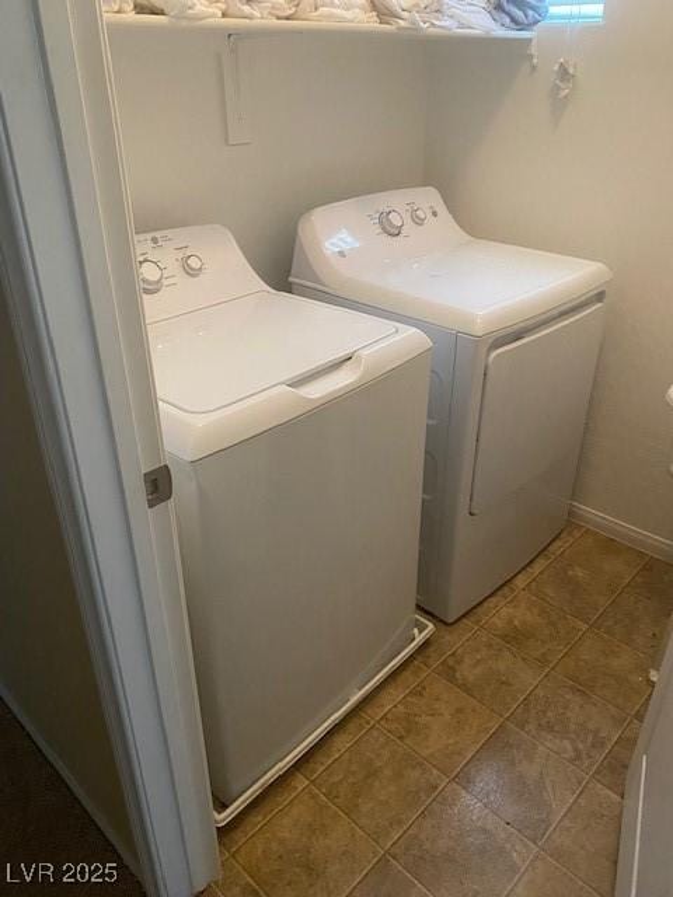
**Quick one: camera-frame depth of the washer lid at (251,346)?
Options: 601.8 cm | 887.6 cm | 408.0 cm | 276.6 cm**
276.6 cm

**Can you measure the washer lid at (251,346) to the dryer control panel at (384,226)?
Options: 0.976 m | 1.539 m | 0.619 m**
0.976 m

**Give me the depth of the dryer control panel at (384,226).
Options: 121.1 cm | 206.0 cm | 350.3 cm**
350.3 cm

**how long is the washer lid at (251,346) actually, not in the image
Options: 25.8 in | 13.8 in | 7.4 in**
25.8 in

